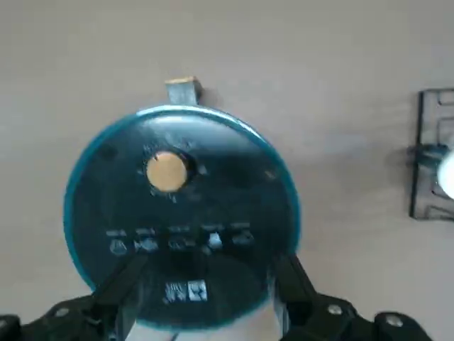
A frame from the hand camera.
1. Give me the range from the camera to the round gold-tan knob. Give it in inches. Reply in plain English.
8.3 inches, roughly.
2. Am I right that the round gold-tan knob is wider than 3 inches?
No
